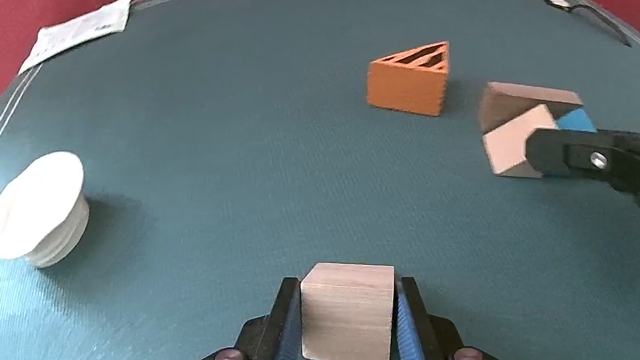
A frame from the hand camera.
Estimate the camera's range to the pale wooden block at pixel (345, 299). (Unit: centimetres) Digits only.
11.1

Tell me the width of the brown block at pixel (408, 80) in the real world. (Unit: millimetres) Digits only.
43

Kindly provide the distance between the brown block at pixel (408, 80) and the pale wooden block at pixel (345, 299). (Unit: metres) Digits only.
0.127

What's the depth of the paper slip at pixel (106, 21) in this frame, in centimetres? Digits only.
32.0

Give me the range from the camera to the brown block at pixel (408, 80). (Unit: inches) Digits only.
7.5

